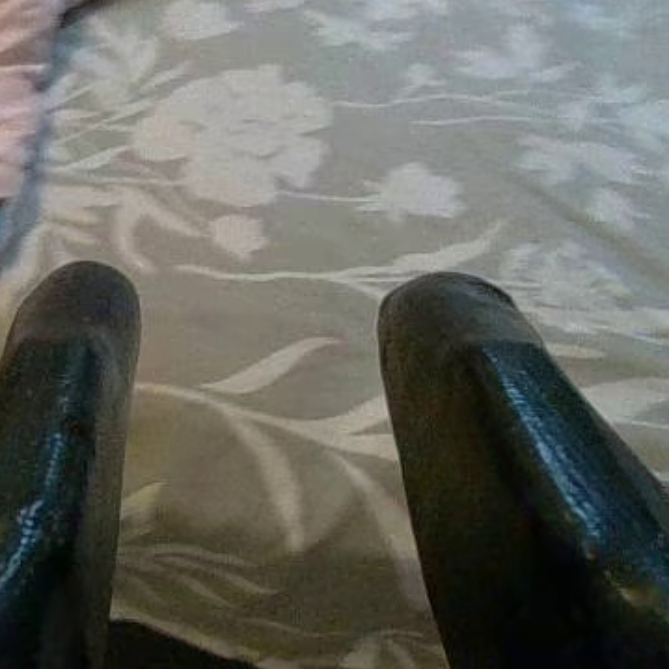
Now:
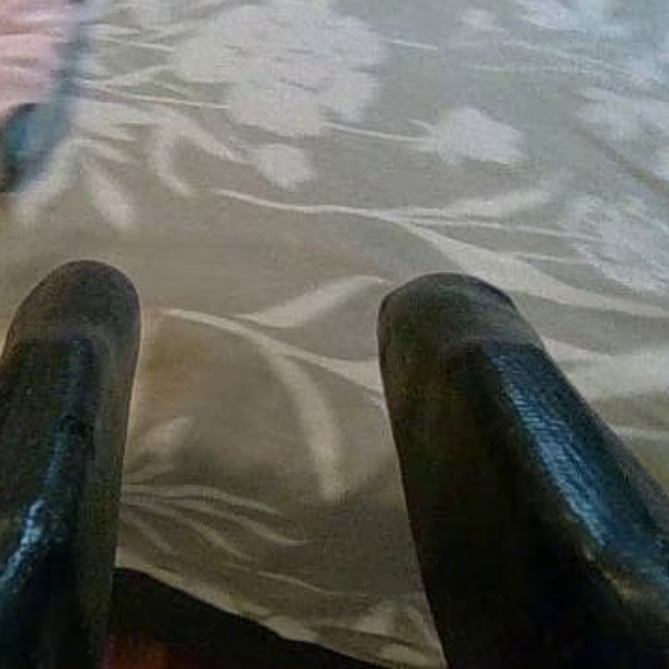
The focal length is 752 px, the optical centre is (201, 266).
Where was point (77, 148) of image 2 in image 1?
[45, 233]
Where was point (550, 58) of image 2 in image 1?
[488, 108]
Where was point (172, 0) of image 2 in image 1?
[129, 81]
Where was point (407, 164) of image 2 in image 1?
[354, 226]
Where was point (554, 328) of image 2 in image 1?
hidden
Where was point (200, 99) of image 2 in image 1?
[157, 177]
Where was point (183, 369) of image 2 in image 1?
[153, 439]
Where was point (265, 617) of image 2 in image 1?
[259, 660]
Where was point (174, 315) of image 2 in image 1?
[143, 389]
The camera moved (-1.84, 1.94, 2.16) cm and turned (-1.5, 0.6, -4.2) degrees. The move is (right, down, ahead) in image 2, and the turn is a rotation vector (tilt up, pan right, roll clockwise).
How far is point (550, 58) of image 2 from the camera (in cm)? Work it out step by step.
Match in image 1: (488, 108)
Lens distortion: small
Without the rotation = (488, 108) rotated by (1.5, -0.6, 4.2) degrees = (492, 109)
Disparity in x = 492 - 550 = -58 px
Pixels from centre = 492 - 201 = 291 px
Depth = (focal length · move right - pixels from centre · move ahead) / disparity = (752 · (-1.84) - 291 · 2.16) / (-58) = (-1383.68 - 628.56) / (-58) = -2012.24 / (-58) = 34.7 cm
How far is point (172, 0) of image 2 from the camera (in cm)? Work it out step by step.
Match in image 1: (129, 81)
Lens distortion: small
Without the rotation = (129, 81) rotated by (1.5, -0.6, 4.2) degrees = (135, 55)
Disparity in y = 55 - 0 = 55 px
Pixels from centre = 55 - 266 = -211 px
Depth = (focal length · move down - pixels from centre · move ahead) / disparity = (752 · 1.94 - (-211) · 2.16) / 55 = (1458.88 - (-455.76)) / 55 = 1914.64 / 55 = 34.8 cm
